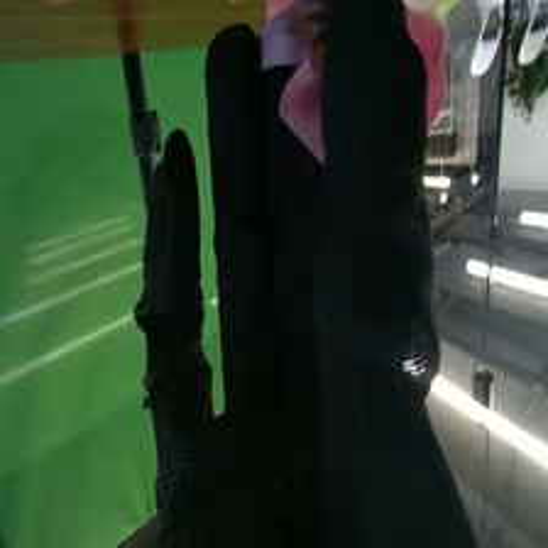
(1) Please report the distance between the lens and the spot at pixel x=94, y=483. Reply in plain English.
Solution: Seen from the camera, the spot at pixel x=94, y=483 lies at a depth of 113.1 cm.
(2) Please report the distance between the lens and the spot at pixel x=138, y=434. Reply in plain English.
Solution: Seen from the camera, the spot at pixel x=138, y=434 lies at a depth of 122.5 cm.
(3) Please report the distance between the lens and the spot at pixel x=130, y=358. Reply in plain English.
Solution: Seen from the camera, the spot at pixel x=130, y=358 lies at a depth of 118.1 cm.
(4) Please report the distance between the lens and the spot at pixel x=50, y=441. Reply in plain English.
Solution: Seen from the camera, the spot at pixel x=50, y=441 lies at a depth of 104.0 cm.
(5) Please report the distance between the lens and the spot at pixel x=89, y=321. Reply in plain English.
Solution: Seen from the camera, the spot at pixel x=89, y=321 lies at a depth of 107.9 cm.
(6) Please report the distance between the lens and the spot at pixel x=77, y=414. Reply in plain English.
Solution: Seen from the camera, the spot at pixel x=77, y=414 lies at a depth of 108.1 cm.
